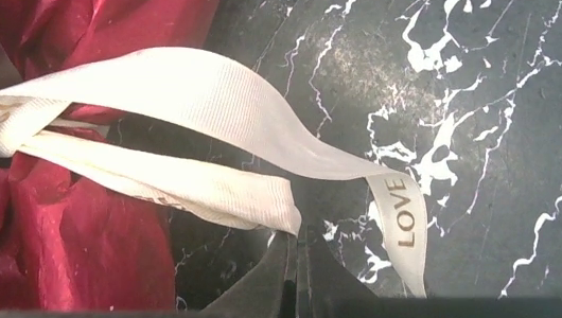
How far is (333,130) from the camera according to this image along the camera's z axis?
0.715 ft

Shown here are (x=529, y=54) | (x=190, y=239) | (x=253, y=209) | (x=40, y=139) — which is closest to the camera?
(x=253, y=209)

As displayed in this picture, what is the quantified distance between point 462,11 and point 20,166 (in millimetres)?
196

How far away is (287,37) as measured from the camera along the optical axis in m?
0.22

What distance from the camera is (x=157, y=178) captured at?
0.14 meters

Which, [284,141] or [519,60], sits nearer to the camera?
[284,141]

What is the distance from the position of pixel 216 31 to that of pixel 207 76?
8.8cm

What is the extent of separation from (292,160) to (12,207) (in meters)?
0.12

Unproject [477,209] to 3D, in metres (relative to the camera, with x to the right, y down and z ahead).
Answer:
(0.094, 0.024, 0.213)

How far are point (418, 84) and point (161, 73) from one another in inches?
4.80

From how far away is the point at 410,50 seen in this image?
21.0 centimetres

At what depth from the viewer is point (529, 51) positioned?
20.4 centimetres

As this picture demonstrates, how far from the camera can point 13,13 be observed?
17.1cm

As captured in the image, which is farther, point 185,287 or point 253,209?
point 185,287

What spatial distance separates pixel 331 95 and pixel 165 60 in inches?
3.72

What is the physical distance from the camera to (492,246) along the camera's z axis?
0.21 meters

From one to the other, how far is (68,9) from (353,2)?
119 mm

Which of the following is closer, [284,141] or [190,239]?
[284,141]

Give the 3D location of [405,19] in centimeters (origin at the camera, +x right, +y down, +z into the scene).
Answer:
(5.7, -6.4, 20.9)

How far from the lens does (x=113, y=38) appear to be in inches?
6.62

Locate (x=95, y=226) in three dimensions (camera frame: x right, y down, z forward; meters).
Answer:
(-0.065, 0.024, 0.166)

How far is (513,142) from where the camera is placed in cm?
20.8

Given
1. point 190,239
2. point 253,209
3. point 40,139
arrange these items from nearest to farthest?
point 253,209 < point 40,139 < point 190,239
